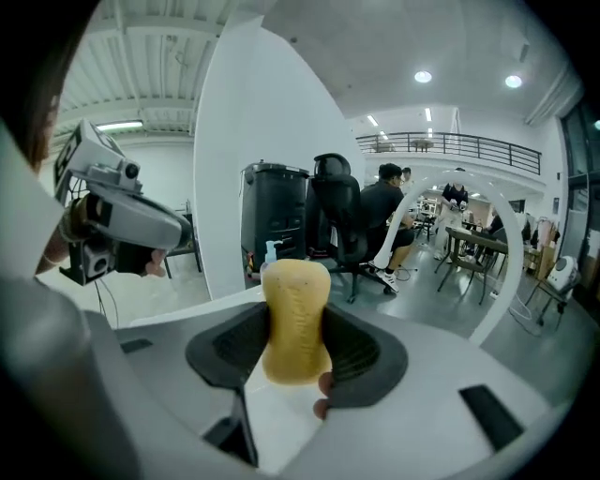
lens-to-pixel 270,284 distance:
9.6 centimeters.
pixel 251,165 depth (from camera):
105.9 centimeters.
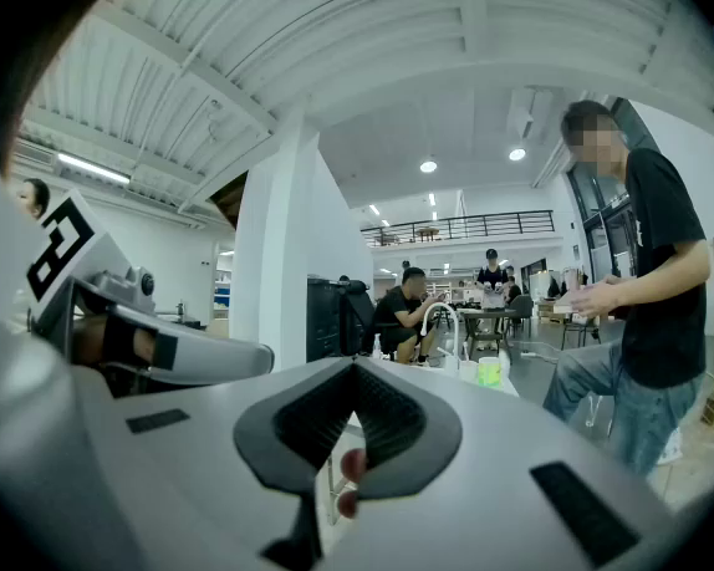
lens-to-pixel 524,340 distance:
264.9 centimeters.
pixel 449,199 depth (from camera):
686.9 centimeters.
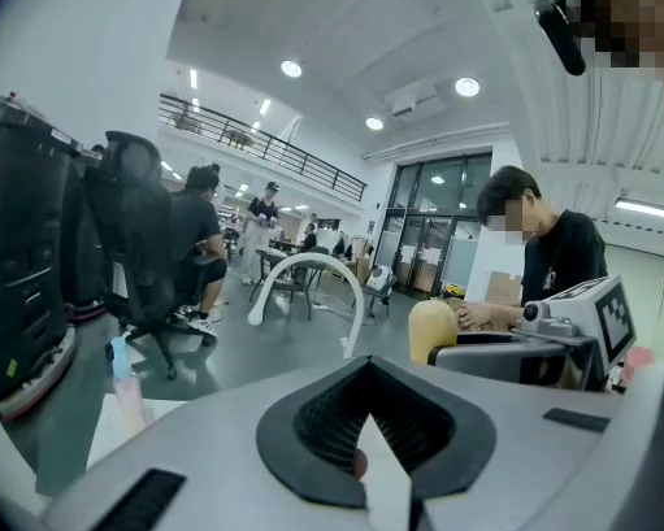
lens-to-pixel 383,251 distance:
635.8 centimeters.
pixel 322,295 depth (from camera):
342.1 centimeters.
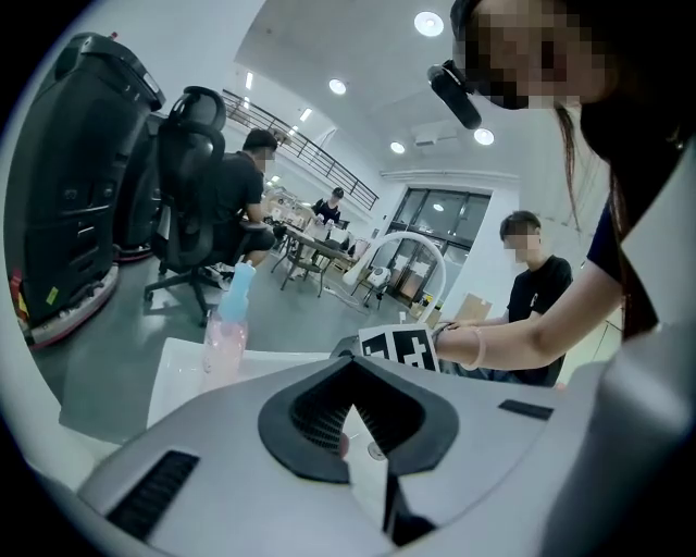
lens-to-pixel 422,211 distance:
566.3 centimeters.
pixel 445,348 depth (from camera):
19.7 centimeters.
